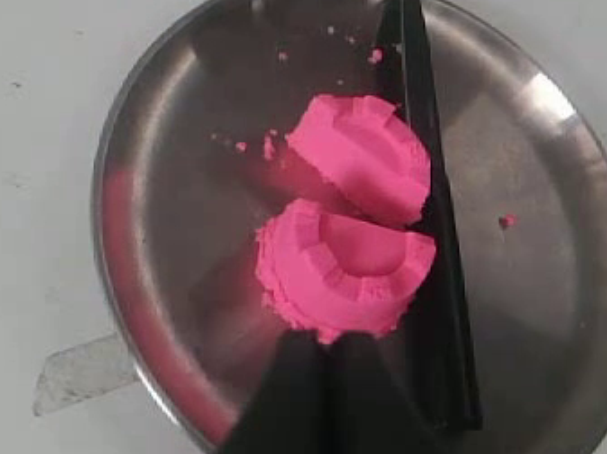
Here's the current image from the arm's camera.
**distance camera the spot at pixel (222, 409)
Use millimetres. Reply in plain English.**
Maybe 351 mm.

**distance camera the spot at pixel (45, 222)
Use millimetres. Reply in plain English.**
Maybe 361 mm.

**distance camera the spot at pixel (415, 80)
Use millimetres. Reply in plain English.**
Maybe 430 mm.

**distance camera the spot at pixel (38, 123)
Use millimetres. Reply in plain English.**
Maybe 376 mm.

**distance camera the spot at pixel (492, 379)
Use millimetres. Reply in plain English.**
Maybe 395 mm.

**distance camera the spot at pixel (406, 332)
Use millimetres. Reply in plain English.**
Maybe 390 mm.

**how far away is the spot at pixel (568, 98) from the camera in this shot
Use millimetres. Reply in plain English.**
I'd estimate 451 mm.

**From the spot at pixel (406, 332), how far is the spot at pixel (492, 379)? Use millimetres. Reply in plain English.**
Around 44 mm.

